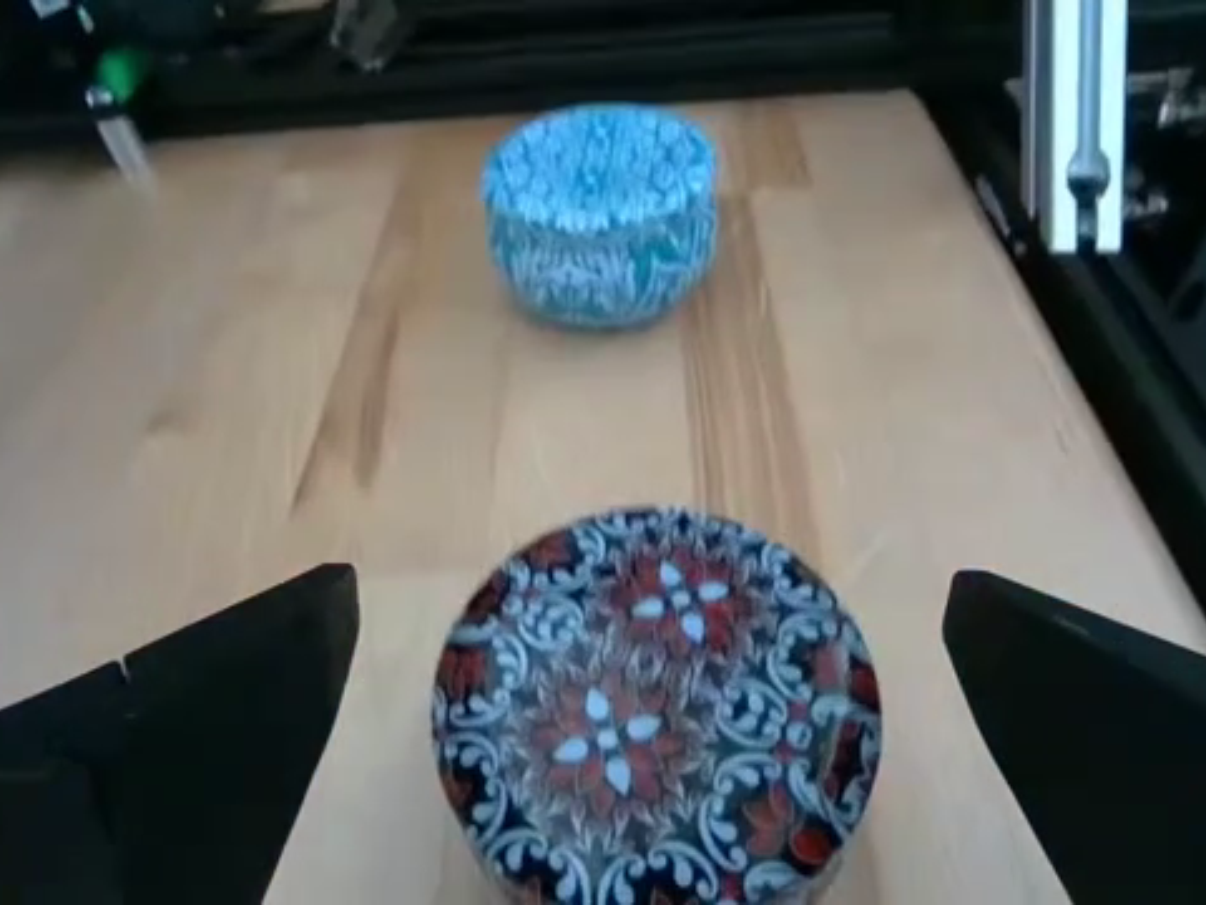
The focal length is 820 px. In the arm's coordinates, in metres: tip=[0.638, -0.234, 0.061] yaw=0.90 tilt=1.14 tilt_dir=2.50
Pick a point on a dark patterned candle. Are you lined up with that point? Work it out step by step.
Dark patterned candle: at (657, 697)
Going straight down, the gripper lands at: (647, 628)
Gap right in the image ~ 0.002 m
Gap up in the image ~ -0.010 m
Image right, in the arm's axes = (cos(yaw), sin(yaw)) = (cos(0.90), sin(0.90)) = (0.622, 0.783)
Image up, in the arm's axes = (-sin(yaw), cos(yaw)) = (-0.783, 0.622)
Move = gap right * image right + gap up * image up = 0.002 * (0.622, 0.783) + (-0.010) * (-0.783, 0.622) = (0.009, -0.005) m
Target = tip + move = (0.638, -0.234) + (0.009, -0.005) = (0.647, -0.239) m
Distance to move = sqrt(0.009**2 + (-0.005)**2) = 0.010 m
Lined up (within 0.02 m)? 0.010 < 0.02, so yes
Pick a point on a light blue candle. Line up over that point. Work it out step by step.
Light blue candle: at (604, 212)
Going straight down, the gripper lands at: (647, 628)
Gap right in the image ~ -0.003 m
Gap up in the image ~ 0.119 m
Image right, in the arm's axes = (cos(yaw), sin(yaw)) = (cos(0.90), sin(0.90)) = (0.622, 0.783)
Image up, in the arm's axes = (-sin(yaw), cos(yaw)) = (-0.783, 0.622)
Move = gap right * image right + gap up * image up = -0.003 * (0.622, 0.783) + 0.119 * (-0.783, 0.622) = (-0.095, 0.072) m
Target = tip + move = (0.638, -0.234) + (-0.095, 0.072) = (0.543, -0.162) m
Distance to move = sqrt((-0.095)**2 + 0.072**2) = 0.119 m
Already lined up (within 0.02 m)? 0.119 >= 0.02, so no
